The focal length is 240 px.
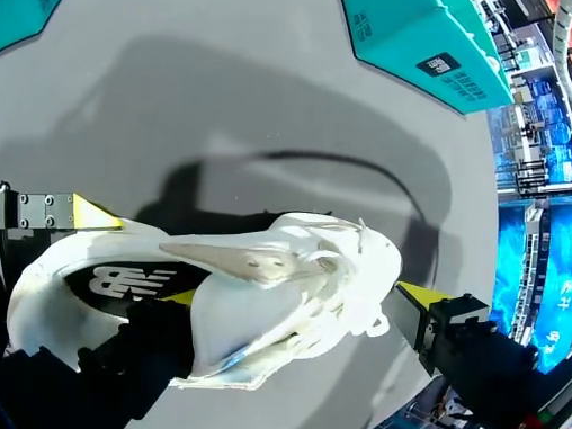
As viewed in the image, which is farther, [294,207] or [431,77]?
[431,77]

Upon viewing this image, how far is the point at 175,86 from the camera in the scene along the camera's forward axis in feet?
0.55

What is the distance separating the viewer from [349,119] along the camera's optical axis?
0.813 ft

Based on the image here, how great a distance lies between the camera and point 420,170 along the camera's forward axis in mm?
309

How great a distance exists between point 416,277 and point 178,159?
0.33 m

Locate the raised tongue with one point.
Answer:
[248,258]

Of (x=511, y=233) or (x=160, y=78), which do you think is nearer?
(x=160, y=78)

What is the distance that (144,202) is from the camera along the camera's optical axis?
162 millimetres

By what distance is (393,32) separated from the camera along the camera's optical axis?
0.19 m

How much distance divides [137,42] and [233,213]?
0.620 ft

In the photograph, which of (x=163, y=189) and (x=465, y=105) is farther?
(x=465, y=105)

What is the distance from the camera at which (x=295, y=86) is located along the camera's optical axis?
8.55 inches

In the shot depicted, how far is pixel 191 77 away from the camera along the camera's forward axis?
0.567ft

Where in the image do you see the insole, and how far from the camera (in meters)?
[113, 279], 0.115 meters

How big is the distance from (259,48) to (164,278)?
0.22 metres

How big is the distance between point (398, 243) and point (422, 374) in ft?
1.03

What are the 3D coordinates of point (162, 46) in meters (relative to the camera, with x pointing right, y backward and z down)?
(-0.118, -0.157, -0.149)

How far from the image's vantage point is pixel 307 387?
0.738 ft

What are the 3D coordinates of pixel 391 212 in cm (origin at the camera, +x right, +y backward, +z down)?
(13.0, -27.7, -0.2)
